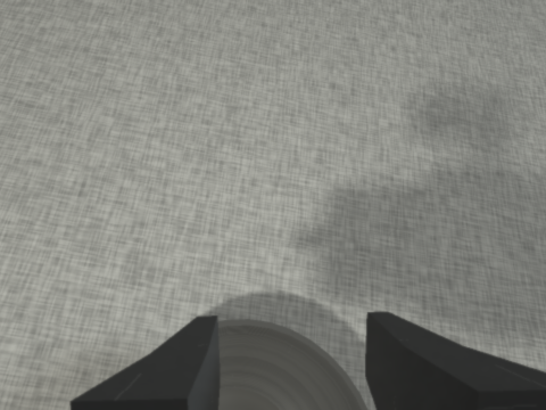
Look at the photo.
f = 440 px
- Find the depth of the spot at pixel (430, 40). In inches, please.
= 15.8
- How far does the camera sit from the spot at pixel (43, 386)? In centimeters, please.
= 21.7
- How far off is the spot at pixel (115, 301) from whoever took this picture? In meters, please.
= 0.243
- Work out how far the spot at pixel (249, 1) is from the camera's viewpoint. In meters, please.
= 0.375
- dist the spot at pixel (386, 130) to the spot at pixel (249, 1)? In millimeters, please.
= 162
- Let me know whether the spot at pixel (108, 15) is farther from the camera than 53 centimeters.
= No.
